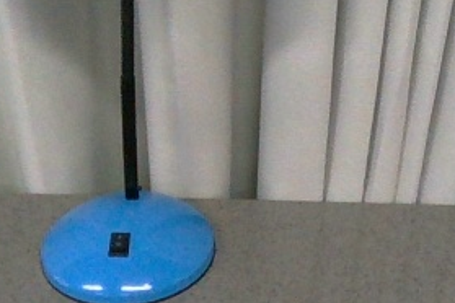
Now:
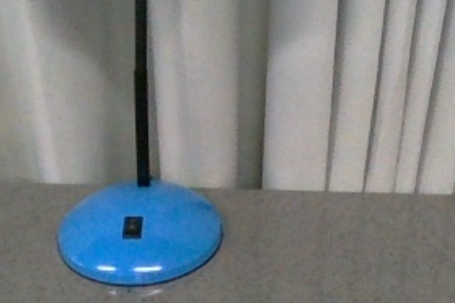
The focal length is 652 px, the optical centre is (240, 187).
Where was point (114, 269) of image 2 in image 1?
[101, 288]
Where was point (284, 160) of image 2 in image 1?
[280, 169]
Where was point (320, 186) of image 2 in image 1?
[318, 196]
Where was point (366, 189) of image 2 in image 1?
[365, 200]
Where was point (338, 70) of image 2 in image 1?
[337, 76]
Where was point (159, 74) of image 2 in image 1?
[147, 80]
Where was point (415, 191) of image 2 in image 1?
[417, 201]
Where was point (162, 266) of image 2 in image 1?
[151, 285]
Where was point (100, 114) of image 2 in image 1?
[86, 121]
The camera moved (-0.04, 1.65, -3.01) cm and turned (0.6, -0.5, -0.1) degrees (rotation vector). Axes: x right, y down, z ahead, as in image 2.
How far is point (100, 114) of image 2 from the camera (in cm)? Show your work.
Same point in image 1: (86, 121)
Lens distortion: small
Corrected for the turn = (86, 121) rotated by (-0.6, 0.5, 0.1) degrees = (92, 128)
Shift in y = 128 − 114 = 14 px
Pixels from centre = 128 − 187 = -59 px
Depth = (focal length × move down − pixels from centre × move ahead) / shift = (652 × 1.65 − (-59) × (-3.01)) / 14 = (1075.8 − 177.59) / 14 = 898.21 / 14 = 64.2 cm
